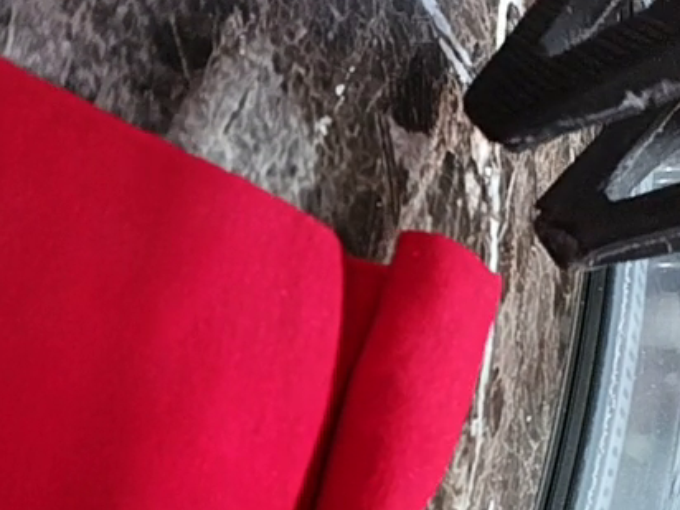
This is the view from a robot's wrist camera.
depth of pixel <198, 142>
roughly 7.7 centimeters
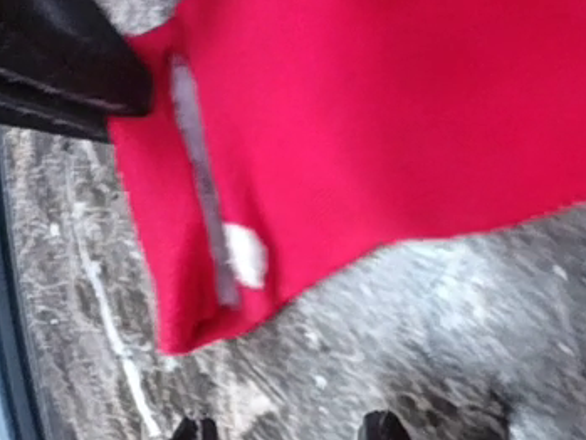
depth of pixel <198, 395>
roughly 13.9 centimeters
